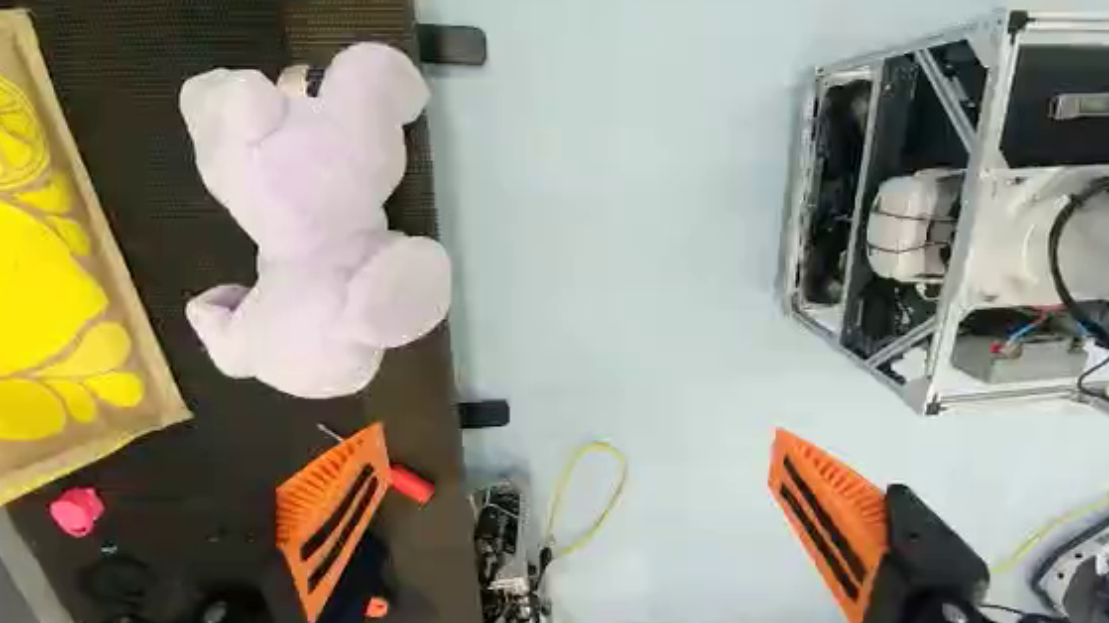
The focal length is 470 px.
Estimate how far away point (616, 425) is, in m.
1.339
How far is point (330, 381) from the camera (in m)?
0.380
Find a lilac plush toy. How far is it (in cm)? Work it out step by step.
Pixel: (322, 221)
Edge pixels: (291, 73), (333, 398)
Apparent size = √((333 - 291)² + (398 - 73)²) = 328 px
Real size ≈ 26.3 cm
Depth = focal length · real size / apparent size = 470 · 26.3 / 328 = 37.7 cm
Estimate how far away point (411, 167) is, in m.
0.477
